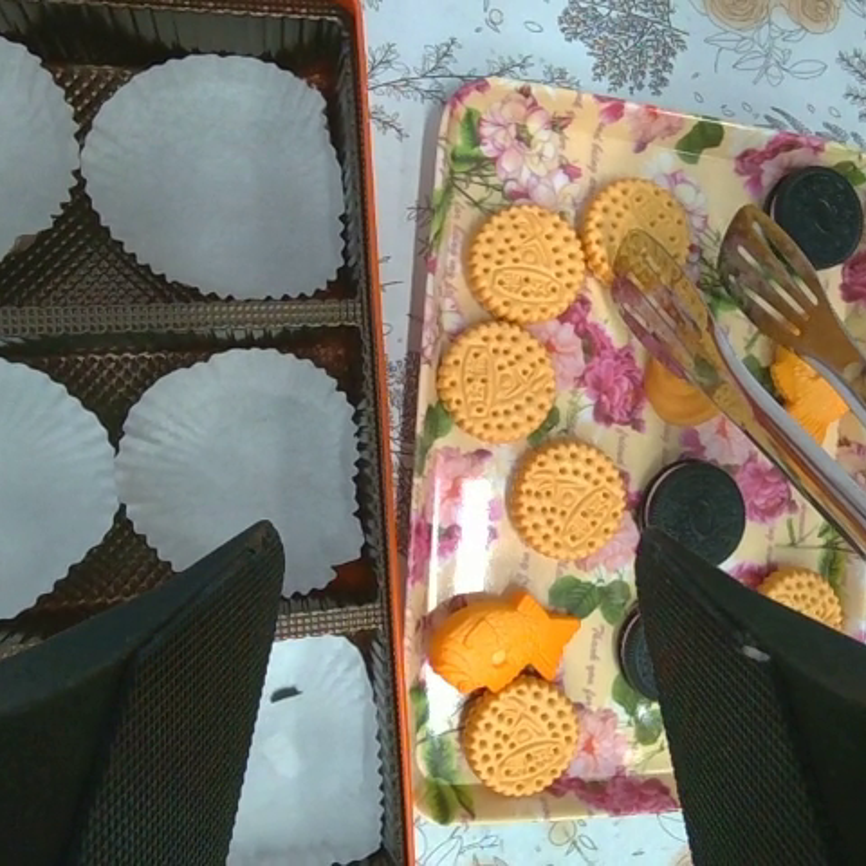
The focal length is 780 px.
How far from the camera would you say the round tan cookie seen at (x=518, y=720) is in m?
0.313 meters.

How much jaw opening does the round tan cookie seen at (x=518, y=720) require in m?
0.047 meters.

